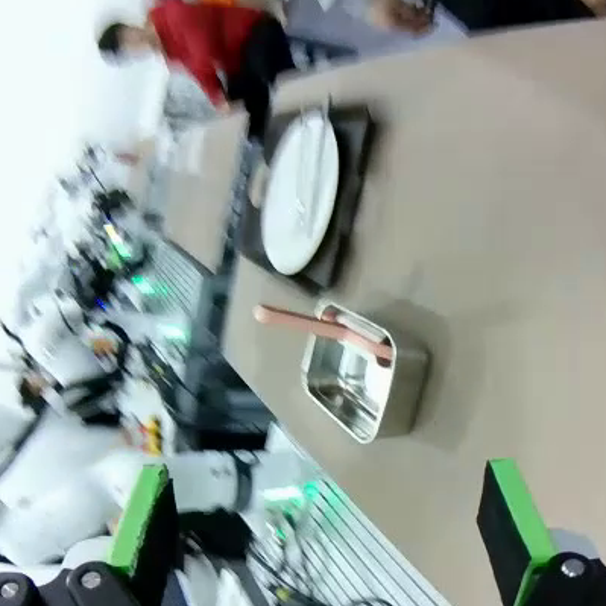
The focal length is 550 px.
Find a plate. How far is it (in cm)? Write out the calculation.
Location: (301, 187)
Edges: (283, 272), (317, 113)
Size in pixels = √((317 − 283)² + (272 − 113)²) = 163 px
Physical size ≈ 26.7 cm
Depth = focal length × physical size ÷ size in pixels = 550 × 26.7 ÷ 163 = 90.1 cm
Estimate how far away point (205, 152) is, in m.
2.10
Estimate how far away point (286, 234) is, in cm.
91.2
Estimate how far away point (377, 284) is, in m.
0.69
